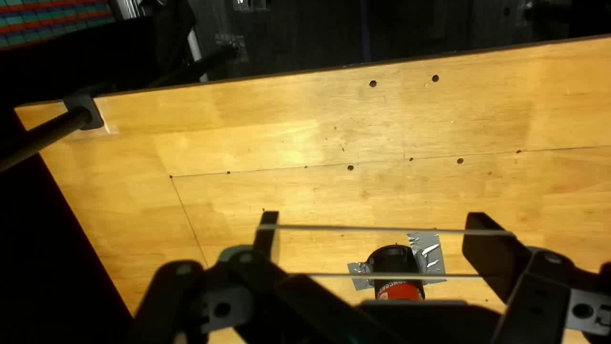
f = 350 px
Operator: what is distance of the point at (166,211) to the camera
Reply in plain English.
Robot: In camera coordinates, the point at (166,211) has a depth of 63.2 centimeters.
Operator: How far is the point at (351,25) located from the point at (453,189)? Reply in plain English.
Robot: Straight-line distance, the point at (351,25) to the point at (453,189): 90.1 centimeters.
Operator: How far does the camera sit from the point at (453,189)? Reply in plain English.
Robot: The camera's distance to the point at (453,189) comes out to 53.4 centimeters.
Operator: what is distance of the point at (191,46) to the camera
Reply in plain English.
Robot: The range from the camera to the point at (191,46) is 135.8 centimeters.
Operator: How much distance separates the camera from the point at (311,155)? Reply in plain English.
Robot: In camera coordinates, the point at (311,155) has a depth of 53.4 centimeters.
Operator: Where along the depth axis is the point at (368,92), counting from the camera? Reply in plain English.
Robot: Relative to the camera, the point at (368,92) sits at a depth of 47.0 centimeters.
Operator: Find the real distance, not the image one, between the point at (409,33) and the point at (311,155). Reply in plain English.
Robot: The Euclidean distance from the point at (409,33) to the point at (311,155) measures 91.4 centimeters.
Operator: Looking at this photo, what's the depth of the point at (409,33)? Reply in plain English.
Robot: From the viewpoint of this photo, the point at (409,33) is 123.4 centimeters away.
